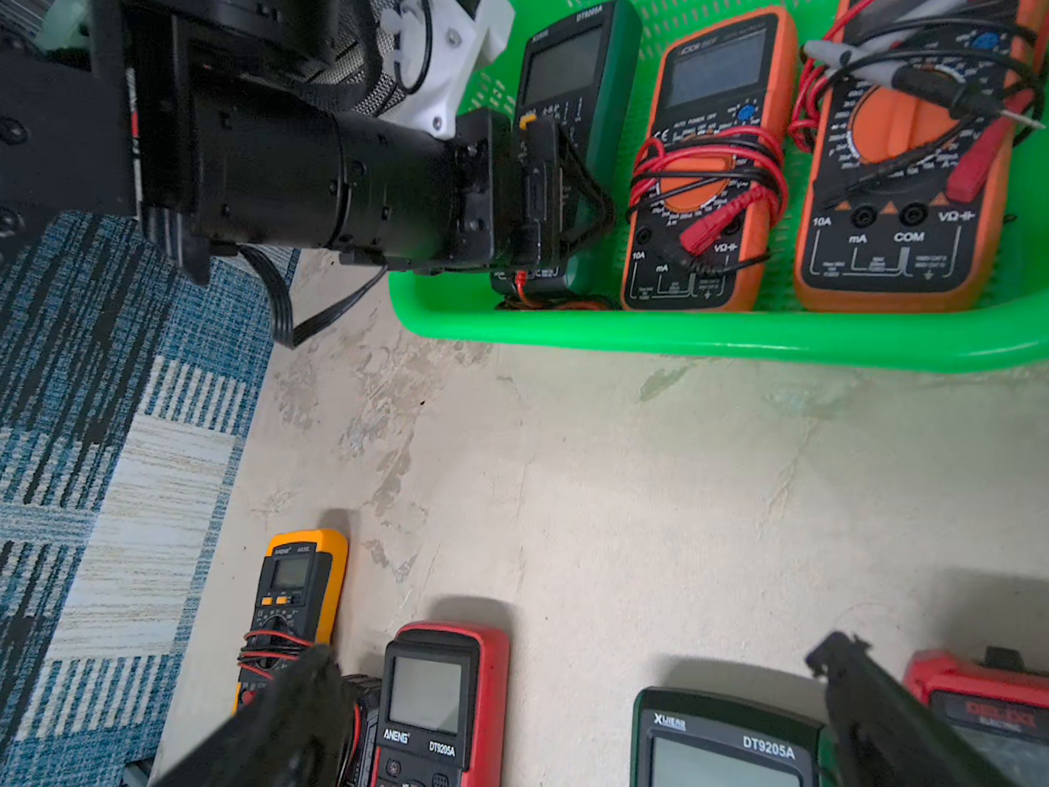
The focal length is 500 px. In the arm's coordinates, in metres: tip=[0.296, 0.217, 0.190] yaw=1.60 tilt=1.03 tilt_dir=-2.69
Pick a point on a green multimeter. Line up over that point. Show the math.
Green multimeter: pixel (582, 57)
Where the gripper would land: (799, 659)
Offset right in the image ≈ -0.065 m
Offset up in the image ≈ 0.342 m
Image right, in the arm's axes = (cos(yaw), sin(yaw)) = (cos(1.60), sin(1.60)) = (-0.029, 1.000)
Image up, in the arm's axes = (-sin(yaw), cos(yaw)) = (-1.000, -0.029)
Move = offset right * image right + offset up * image up = -0.065 * (-0.029, 1.000) + 0.342 * (-1.000, -0.029) = (-0.340, -0.075) m
New position = tip + move = (0.296, 0.217) + (-0.340, -0.075) = (-0.044, 0.142) m
Length of the move = sqrt((-0.340)^2 + (-0.075)^2) = 0.348 m
Lined up before moving (within 0.02 m)? 0.348 >= 0.02, so no
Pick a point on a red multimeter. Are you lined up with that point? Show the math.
Red multimeter: pixel (444, 663)
Where the gripper would land: (799, 659)
Offset right in the image ≈ -0.199 m
Offset up in the image ≈ -0.006 m
Image right, in the arm's axes = (cos(yaw), sin(yaw)) = (cos(1.60), sin(1.60)) = (-0.029, 1.000)
Image up, in the arm's axes = (-sin(yaw), cos(yaw)) = (-1.000, -0.029)
Move = offset right * image right + offset up * image up = -0.199 * (-0.029, 1.000) + (-0.006) * (-1.000, -0.029) = (0.012, -0.199) m
New position = tip + move = (0.296, 0.217) + (0.012, -0.199) = (0.308, 0.018) m
Length of the move = sqrt(0.012^2 + (-0.199)^2) = 0.199 m
Lined up (within 0.02 m)? 0.199 >= 0.02, so no
